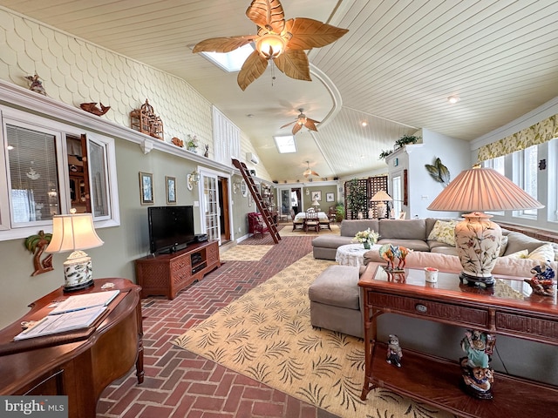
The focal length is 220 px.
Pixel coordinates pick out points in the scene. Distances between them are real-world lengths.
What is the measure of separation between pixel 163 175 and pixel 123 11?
2194 millimetres

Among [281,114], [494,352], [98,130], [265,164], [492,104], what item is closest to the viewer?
[494,352]

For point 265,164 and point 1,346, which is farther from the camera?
point 265,164

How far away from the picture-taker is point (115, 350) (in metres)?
1.27

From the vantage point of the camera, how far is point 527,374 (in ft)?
4.47

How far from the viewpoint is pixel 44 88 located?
85.0 inches

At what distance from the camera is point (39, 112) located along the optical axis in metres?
2.09

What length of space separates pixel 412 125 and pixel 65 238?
259 inches

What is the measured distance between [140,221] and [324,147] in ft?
24.9

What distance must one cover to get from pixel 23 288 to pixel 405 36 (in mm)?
5093

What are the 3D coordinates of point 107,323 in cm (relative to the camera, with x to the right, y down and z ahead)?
(-90, 60, 114)

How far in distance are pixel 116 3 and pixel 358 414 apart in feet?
13.6

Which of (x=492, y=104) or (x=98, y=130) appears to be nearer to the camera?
(x=98, y=130)

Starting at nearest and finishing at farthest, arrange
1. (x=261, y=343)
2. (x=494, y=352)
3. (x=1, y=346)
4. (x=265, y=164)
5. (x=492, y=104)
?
(x=1, y=346), (x=494, y=352), (x=261, y=343), (x=492, y=104), (x=265, y=164)

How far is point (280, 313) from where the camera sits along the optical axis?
2.61 m

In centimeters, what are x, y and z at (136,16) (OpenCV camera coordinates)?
(-161, -217, 244)

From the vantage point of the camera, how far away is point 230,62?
4.16 metres

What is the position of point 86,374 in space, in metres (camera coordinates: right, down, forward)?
(-0.92, 0.80, 1.04)

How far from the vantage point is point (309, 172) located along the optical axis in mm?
9188

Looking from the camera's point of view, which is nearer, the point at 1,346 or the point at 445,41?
the point at 1,346

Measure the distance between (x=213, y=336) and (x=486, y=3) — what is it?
4.48m

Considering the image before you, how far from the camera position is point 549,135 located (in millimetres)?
3211

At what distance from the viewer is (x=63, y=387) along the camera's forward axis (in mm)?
939
